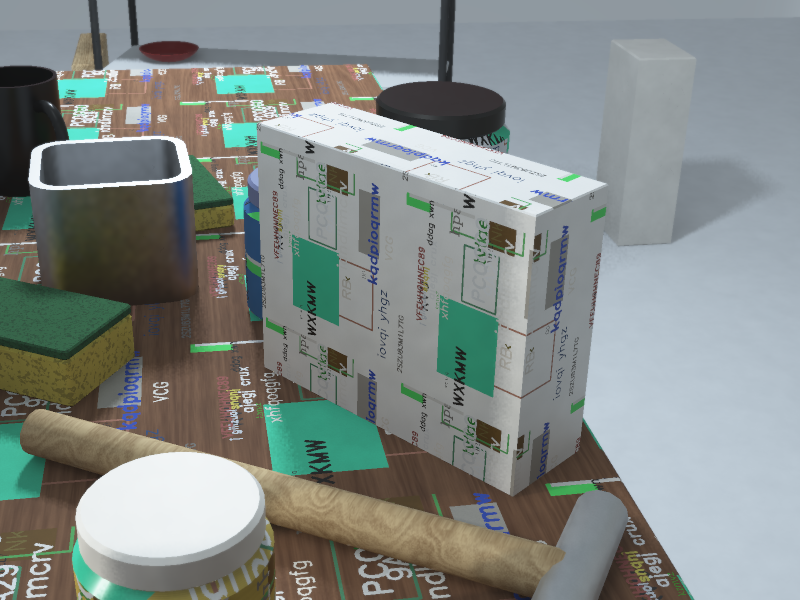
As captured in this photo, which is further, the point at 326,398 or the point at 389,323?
the point at 326,398

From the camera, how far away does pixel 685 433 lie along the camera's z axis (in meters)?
2.173

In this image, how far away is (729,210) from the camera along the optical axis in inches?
126.95

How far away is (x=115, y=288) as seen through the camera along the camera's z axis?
0.776 metres

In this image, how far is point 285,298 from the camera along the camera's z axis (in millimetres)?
675

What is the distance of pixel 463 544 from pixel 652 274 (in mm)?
2380

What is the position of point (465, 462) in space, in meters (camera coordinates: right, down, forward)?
(0.035, 0.087, 0.612)

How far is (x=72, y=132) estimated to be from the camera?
1.118 meters

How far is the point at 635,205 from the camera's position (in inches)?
115.23

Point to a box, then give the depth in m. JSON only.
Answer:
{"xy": [430, 286], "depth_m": 0.588}

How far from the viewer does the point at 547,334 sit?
1.866 feet

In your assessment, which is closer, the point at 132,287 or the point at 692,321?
the point at 132,287

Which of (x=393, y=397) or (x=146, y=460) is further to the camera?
(x=393, y=397)

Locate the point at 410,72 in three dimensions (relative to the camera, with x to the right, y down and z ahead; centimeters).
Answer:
(2.1, -45.8, 229.8)

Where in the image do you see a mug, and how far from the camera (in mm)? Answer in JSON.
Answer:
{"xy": [26, 122], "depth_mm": 936}

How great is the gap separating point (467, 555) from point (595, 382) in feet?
6.082

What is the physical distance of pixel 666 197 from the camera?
2.933m

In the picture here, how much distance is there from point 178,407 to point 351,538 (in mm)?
171

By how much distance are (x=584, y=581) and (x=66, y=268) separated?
42.5cm
